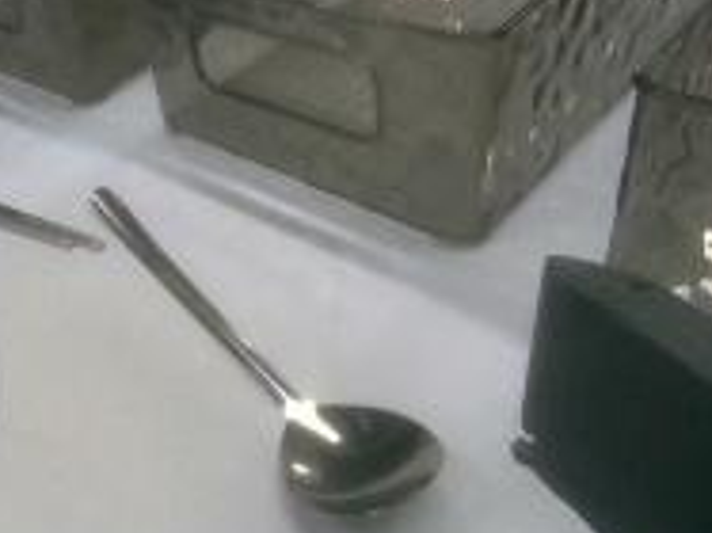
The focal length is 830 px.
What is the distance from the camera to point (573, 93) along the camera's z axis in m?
0.30

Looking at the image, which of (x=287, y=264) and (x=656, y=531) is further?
(x=287, y=264)

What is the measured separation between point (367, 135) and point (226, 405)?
0.10 m

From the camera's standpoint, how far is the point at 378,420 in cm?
21.6

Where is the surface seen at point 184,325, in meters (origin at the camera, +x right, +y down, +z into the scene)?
(-0.055, 0.019, 0.262)

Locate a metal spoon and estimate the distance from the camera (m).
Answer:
(359, 458), 0.205 m

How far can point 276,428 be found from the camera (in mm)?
232

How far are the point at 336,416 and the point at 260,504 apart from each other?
0.03 metres

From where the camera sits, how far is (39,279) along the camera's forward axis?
0.28m

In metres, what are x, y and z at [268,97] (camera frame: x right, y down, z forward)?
(-0.032, -0.061, 0.298)

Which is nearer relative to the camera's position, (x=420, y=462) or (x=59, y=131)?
(x=420, y=462)

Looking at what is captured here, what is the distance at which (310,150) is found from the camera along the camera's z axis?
301 mm

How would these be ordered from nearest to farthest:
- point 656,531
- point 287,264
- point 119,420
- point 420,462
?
point 656,531 → point 420,462 → point 119,420 → point 287,264

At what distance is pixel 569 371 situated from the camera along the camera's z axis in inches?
3.89

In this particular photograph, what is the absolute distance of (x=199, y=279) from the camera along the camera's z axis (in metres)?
0.28

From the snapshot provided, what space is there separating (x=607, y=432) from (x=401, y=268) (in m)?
0.19

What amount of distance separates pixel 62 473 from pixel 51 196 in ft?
0.45

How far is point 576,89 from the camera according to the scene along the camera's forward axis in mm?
302
